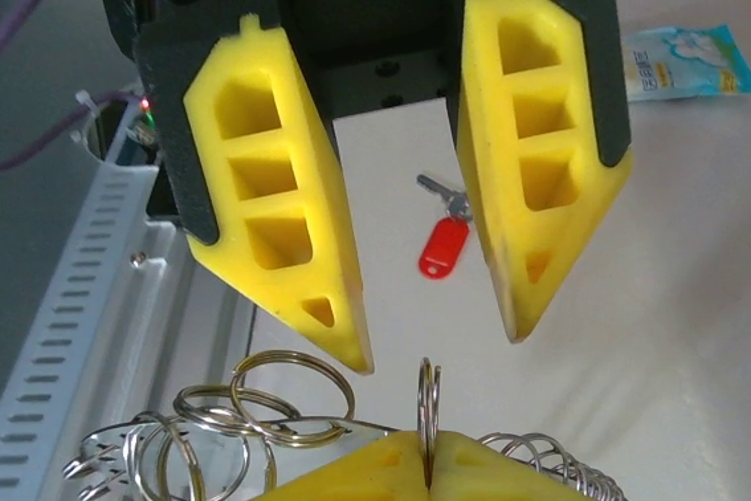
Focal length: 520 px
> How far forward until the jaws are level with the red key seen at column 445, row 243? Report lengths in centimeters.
23.2 centimeters
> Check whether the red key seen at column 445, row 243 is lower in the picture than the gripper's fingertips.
no
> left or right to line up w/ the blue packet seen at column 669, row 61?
right
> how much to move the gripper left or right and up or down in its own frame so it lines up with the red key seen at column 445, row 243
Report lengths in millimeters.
right: 12 millimeters / down: 58 millimeters
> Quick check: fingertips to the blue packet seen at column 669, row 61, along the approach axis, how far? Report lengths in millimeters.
364 millimeters
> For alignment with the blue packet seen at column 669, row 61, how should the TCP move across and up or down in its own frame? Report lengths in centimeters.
right: 18.7 centimeters / up: 3.9 centimeters
